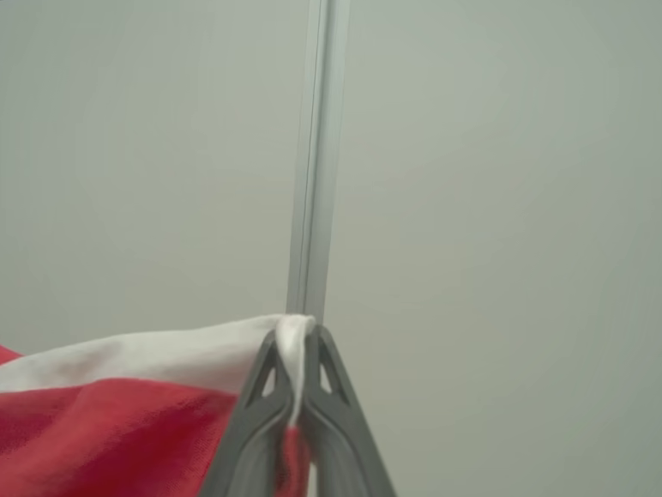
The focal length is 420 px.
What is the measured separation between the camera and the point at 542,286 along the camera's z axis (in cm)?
56.7

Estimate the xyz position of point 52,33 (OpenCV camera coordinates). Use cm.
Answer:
(-52.1, -40.3, 78.7)

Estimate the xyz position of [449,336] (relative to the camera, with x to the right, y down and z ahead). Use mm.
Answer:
(161, 122, 586)

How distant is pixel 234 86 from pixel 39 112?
0.406m

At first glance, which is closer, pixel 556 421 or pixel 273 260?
pixel 556 421

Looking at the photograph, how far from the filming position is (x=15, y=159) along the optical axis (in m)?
0.788

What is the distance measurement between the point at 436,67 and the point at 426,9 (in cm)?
8.2

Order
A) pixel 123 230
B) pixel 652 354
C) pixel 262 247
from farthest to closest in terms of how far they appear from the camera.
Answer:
pixel 123 230, pixel 262 247, pixel 652 354

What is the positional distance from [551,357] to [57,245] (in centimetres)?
83.3

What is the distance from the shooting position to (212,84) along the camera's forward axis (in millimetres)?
708

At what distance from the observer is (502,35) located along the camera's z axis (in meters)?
0.603

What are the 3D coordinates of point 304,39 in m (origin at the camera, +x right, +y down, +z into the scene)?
(-0.042, -0.310, 0.672)

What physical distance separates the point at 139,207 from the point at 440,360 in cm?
55.3

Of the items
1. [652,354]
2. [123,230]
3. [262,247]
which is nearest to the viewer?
[652,354]

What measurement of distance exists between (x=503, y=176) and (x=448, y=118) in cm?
10.6

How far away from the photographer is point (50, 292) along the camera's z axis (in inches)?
29.43

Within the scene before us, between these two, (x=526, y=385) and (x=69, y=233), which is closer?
(x=526, y=385)

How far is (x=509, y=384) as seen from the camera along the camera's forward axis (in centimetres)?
56.4

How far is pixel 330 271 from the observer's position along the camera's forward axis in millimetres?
632

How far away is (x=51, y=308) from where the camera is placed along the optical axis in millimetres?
743

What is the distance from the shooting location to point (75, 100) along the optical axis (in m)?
0.768

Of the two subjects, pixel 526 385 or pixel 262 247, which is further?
pixel 262 247

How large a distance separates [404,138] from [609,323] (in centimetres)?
35.4
